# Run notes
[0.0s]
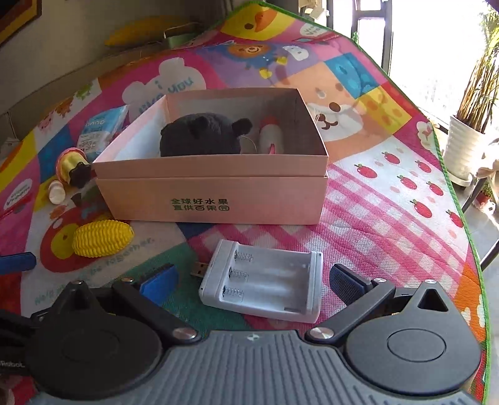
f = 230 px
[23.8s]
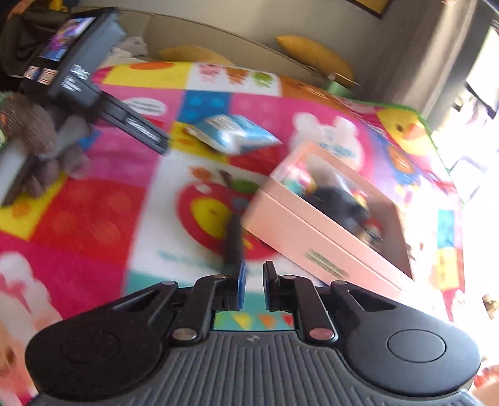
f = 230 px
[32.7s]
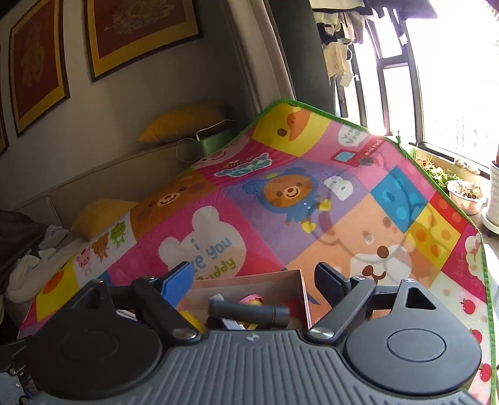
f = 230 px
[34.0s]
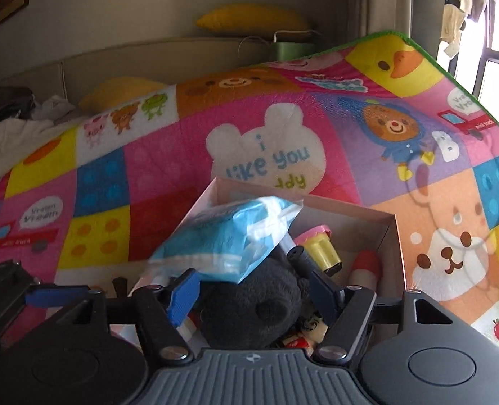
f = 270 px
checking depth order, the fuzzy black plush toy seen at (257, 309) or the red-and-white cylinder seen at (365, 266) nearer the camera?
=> It's the fuzzy black plush toy.
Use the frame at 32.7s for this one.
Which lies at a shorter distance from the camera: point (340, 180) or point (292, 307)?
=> The closer one is point (292, 307).
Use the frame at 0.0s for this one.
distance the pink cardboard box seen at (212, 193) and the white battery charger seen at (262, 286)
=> Approximately 7.9 cm.
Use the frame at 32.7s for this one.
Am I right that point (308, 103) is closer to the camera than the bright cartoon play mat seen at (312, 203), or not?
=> nope
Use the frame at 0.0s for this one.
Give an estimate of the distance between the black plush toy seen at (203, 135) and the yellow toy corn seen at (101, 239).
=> It's about 12.9 cm.
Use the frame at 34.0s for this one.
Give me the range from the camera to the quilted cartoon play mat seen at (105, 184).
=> 35.8 cm, roughly.
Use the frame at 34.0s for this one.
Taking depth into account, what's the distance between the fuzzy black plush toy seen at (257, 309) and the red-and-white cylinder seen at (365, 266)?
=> Around 13.3 cm.
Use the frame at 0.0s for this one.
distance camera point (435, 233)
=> Point (435, 233) sits about 18.9 cm away.
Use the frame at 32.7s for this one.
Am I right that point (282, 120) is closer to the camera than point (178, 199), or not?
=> nope
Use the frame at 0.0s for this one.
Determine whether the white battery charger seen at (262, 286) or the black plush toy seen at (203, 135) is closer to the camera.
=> The white battery charger is nearer the lens.
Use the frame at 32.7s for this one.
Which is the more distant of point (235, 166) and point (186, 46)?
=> Point (186, 46), by depth.
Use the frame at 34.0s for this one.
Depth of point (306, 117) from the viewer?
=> Roughly 33.6 cm.
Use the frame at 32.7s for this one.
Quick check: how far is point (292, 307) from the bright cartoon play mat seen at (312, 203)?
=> It's about 17.0 cm.
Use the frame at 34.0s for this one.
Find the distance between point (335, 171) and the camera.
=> Approximately 32.0 cm.
